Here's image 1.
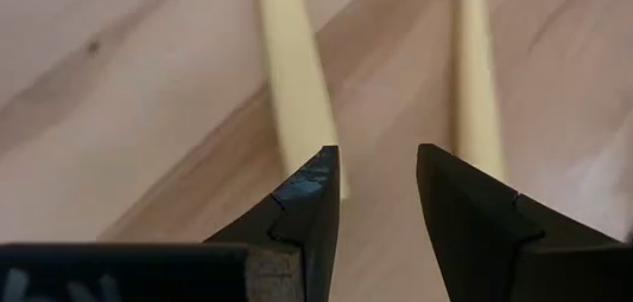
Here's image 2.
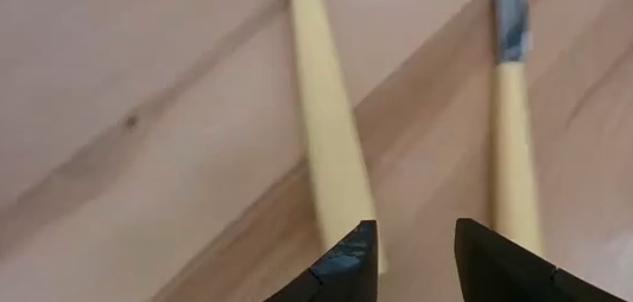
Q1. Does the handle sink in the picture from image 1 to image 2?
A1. yes

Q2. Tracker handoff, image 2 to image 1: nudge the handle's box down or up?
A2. up

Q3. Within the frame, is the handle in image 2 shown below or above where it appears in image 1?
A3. below

